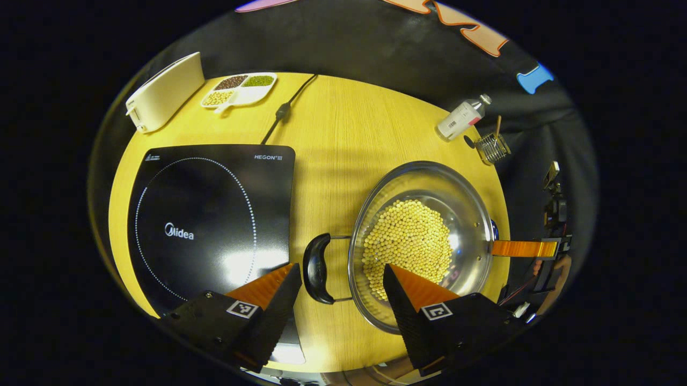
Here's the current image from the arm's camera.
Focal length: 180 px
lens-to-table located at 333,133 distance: 27.7 cm
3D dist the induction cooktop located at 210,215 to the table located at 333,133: 23.4 cm
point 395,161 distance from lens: 28.9 cm
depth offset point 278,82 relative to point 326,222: 7.5 cm
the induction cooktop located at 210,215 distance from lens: 14.7 cm
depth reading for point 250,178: 17.5 cm
